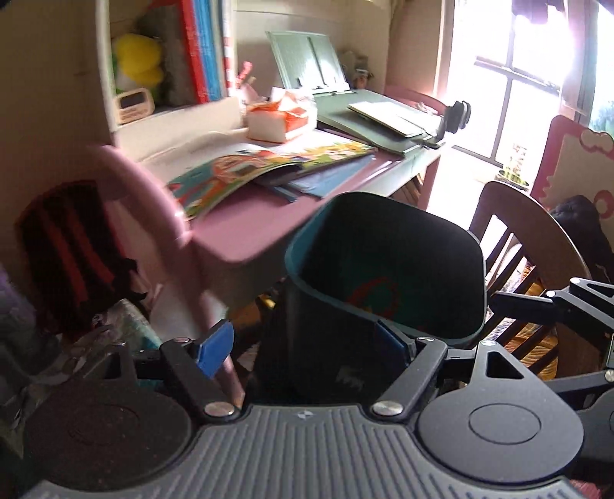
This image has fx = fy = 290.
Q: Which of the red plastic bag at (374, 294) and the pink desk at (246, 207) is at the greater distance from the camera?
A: the red plastic bag
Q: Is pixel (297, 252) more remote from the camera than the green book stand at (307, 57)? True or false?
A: false
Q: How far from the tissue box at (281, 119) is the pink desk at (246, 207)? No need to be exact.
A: ~0.21 m
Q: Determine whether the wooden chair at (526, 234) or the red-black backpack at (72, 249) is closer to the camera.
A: the wooden chair
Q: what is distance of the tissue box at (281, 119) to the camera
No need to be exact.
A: ~0.47 m
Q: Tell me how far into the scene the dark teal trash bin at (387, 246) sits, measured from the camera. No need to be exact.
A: ~0.44 m
